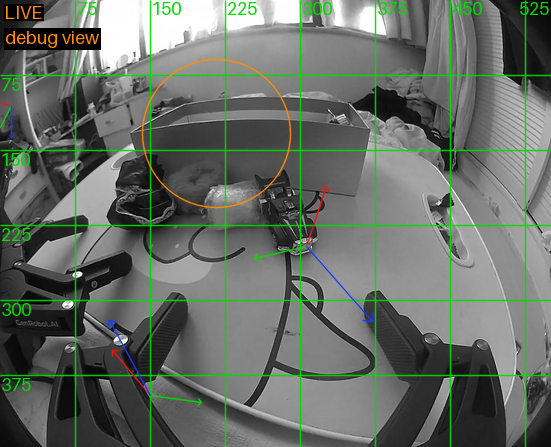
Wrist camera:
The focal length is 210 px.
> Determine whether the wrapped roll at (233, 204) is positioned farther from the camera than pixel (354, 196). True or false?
false
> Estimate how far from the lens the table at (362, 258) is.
6.4 inches
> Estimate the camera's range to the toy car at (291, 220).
6.4 inches
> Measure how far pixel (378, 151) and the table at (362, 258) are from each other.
10.2 inches
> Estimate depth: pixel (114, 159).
12.1 inches
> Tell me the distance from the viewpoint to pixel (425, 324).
4.5 inches
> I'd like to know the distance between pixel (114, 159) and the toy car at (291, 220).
15.0 inches
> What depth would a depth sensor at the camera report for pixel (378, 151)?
12.9 inches
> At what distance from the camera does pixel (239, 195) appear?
6.9 inches
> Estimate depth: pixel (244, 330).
4.8 inches
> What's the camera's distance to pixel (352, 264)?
6.2 inches
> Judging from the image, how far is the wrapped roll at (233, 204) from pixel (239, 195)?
0.4 inches
